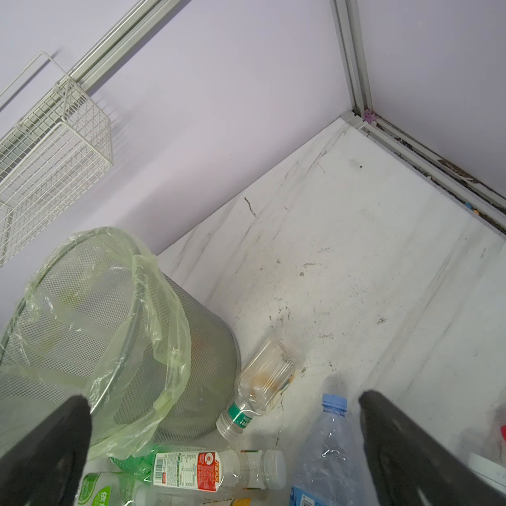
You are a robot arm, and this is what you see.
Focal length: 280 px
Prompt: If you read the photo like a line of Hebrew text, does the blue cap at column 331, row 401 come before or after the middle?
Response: Before

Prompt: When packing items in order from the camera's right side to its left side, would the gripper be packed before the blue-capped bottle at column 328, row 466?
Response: No

